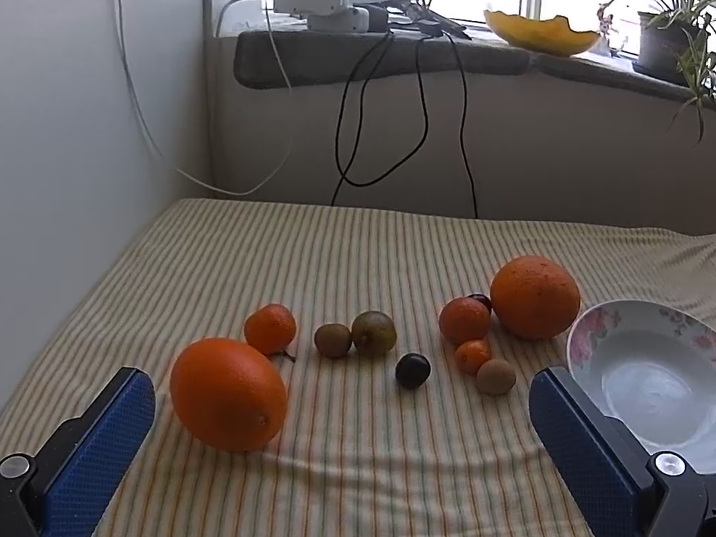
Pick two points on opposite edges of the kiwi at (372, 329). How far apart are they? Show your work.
Real size ≈ 3.4 cm
Opposite edges: (368, 311), (378, 356)
Apparent size = √((378 - 368)² + (356 - 311)²) = 46 px
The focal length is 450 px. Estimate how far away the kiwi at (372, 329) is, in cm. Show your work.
Depth = focal length × real size / apparent size = 450 × 3.4 / 46 = 33.3 cm
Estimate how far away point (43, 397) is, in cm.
26.0
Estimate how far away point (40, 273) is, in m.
0.303
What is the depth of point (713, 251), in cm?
45.1
